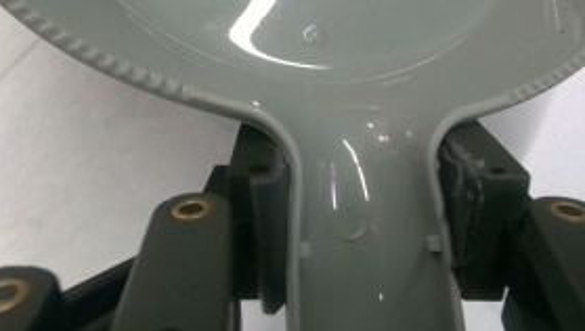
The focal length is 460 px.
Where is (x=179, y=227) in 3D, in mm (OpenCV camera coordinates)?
(-18, 10, 75)

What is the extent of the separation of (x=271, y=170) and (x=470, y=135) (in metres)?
0.04

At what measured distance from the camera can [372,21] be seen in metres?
0.12

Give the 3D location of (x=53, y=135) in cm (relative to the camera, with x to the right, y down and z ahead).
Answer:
(-7.8, -1.0, 15.6)

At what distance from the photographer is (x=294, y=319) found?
8.6 centimetres

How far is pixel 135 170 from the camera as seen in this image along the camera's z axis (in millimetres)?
156

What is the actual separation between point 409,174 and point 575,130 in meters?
0.12

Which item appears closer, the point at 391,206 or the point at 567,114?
the point at 391,206

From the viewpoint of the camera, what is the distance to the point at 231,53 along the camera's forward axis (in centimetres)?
11.7

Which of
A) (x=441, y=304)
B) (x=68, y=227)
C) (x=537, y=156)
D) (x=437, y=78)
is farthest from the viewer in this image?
(x=537, y=156)

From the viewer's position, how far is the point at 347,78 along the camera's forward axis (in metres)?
0.12

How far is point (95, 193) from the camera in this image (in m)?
0.15

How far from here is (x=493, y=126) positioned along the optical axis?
0.17m

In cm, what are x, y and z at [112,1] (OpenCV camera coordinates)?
(-4.2, -3.9, 11.2)

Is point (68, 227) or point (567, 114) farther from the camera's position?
point (567, 114)

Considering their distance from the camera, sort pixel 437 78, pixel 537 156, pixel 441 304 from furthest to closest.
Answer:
pixel 537 156 > pixel 437 78 > pixel 441 304

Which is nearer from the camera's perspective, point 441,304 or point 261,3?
point 441,304

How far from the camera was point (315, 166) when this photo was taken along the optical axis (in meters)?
0.10

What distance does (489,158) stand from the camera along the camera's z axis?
8.4cm

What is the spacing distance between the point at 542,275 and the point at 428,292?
0.02 metres

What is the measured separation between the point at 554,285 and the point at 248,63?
8.4 cm

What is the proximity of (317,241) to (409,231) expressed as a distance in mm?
19
